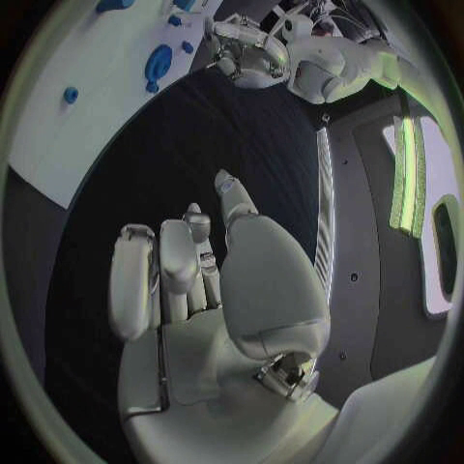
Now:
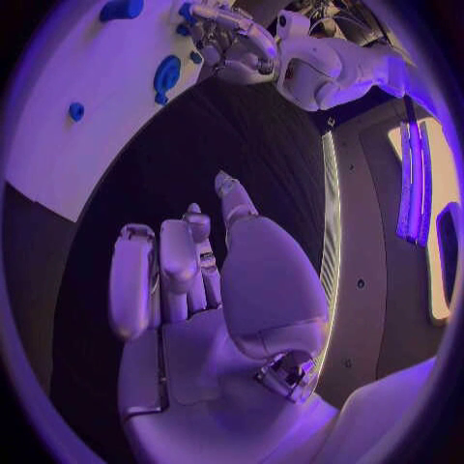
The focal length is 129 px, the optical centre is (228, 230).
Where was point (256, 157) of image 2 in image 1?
[249, 149]
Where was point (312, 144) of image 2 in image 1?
[306, 139]
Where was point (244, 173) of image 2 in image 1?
[237, 165]
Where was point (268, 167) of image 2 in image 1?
[261, 160]
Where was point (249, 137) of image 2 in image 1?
[243, 130]
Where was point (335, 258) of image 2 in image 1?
[328, 254]
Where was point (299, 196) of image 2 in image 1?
[292, 189]
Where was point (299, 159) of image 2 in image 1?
[292, 152]
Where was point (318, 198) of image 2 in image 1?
[312, 192]
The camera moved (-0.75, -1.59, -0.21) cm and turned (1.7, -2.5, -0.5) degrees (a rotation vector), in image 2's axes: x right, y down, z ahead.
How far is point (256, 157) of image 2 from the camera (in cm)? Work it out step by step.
Same point in image 1: (249, 149)
Lens distortion: too large to triangulate
Depth by eye ≈ 84.5 cm
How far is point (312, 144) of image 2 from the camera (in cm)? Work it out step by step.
Same point in image 1: (306, 139)
Lens distortion: too large to triangulate
Depth by eye ≈ 147.0 cm
